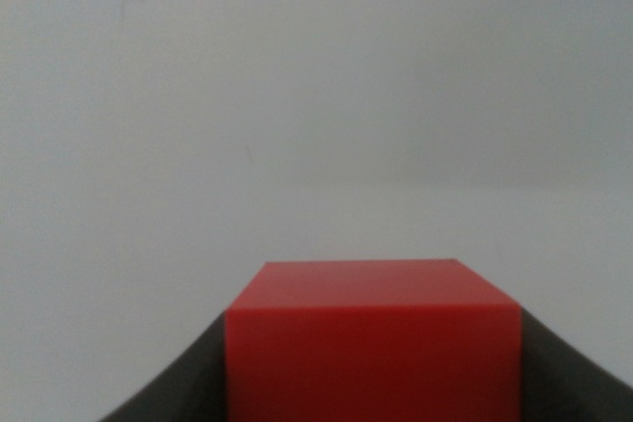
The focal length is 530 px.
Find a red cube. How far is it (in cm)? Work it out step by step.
Position in the image: (371, 340)
Edges: (226, 340), (521, 340)
Size in the image = 521 − 226 = 295 px
True size ≈ 5.4 cm
Distance = focal length × true size ÷ size in the image = 530 × 5.4 ÷ 295 = 9.7 cm
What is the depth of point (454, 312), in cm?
10.5
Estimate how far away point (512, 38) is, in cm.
20.9
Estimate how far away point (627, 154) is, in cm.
21.2
